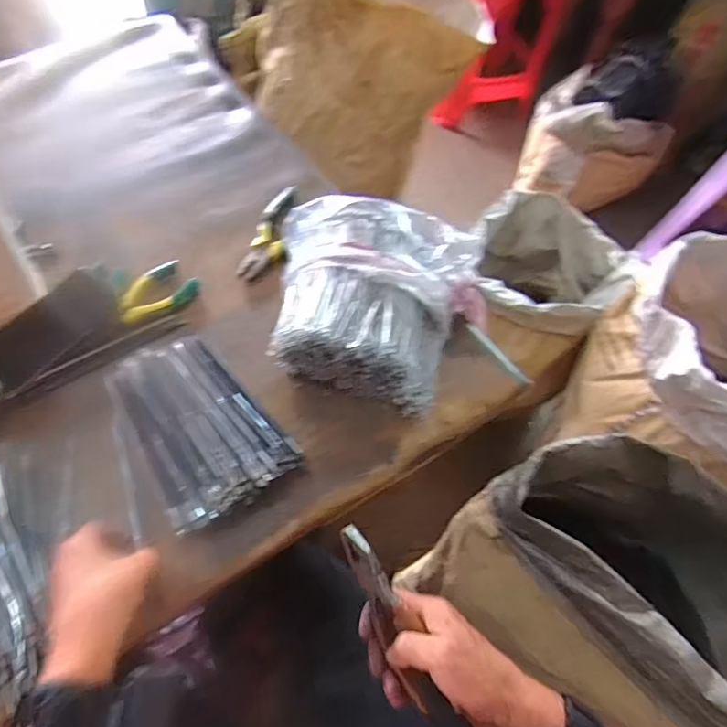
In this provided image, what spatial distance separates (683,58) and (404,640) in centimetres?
202.4

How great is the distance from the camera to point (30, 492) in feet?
1.444

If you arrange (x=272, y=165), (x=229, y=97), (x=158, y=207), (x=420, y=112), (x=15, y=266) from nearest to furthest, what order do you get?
(x=15, y=266) → (x=158, y=207) → (x=272, y=165) → (x=229, y=97) → (x=420, y=112)

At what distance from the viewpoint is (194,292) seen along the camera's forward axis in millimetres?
594

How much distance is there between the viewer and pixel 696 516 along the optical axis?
701 mm

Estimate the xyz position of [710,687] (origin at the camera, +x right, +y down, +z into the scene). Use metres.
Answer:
(0.308, 0.294, 0.488)

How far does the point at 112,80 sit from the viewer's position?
815 millimetres

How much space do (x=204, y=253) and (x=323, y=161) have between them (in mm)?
621

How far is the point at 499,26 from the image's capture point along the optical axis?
1.941 m

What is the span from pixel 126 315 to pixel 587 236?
2.920 ft

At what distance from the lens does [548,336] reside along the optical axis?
0.919 metres

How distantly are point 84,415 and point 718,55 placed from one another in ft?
6.459

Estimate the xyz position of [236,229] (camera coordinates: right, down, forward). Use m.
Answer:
(-0.168, -0.169, 0.671)

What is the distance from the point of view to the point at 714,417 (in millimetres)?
684

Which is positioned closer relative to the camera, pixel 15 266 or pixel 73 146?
pixel 15 266

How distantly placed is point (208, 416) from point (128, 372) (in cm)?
9.7

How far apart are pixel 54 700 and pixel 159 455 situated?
221mm

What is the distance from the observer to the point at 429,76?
3.310 feet

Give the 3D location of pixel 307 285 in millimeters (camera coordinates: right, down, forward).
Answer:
(-60, -76, 533)

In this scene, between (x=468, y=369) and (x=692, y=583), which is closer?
(x=468, y=369)

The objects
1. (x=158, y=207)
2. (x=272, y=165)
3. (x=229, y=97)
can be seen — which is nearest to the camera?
(x=158, y=207)

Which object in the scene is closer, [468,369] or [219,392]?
[219,392]

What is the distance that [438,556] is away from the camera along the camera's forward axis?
0.705 meters
